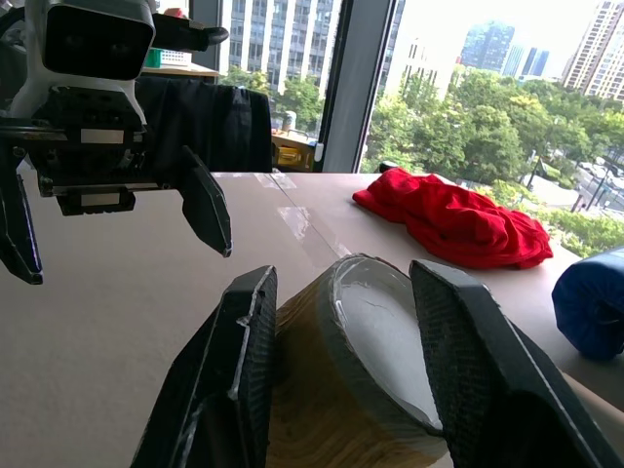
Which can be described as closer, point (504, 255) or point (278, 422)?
point (278, 422)

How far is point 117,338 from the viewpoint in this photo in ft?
0.976

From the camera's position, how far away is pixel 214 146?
91.0 cm

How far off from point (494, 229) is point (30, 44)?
474mm

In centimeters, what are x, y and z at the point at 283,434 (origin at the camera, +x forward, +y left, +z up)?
(8.4, 0.5, -4.4)

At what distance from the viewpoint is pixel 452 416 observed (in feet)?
0.236

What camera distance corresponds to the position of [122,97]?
0.641 feet

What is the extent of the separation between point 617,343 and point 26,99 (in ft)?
1.552

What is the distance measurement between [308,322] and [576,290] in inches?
14.17

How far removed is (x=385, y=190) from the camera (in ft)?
1.885

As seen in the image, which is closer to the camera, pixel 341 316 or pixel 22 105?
pixel 341 316

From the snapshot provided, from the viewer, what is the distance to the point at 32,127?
17.2 cm

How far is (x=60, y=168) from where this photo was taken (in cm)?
18.4

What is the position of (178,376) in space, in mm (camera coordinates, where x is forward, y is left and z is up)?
(61, 20, -23)

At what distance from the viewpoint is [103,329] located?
0.305 meters

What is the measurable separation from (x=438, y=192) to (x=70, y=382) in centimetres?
45.3

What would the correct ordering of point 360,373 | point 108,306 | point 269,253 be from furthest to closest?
point 269,253
point 108,306
point 360,373

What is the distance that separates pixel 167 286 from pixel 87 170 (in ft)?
0.612

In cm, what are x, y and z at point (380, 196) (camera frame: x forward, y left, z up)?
(58.2, -11.4, 5.7)

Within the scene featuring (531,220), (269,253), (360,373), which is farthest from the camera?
(531,220)

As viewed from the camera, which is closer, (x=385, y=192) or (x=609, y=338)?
(x=609, y=338)

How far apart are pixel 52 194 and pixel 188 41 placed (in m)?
0.104

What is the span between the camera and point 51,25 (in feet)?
0.510
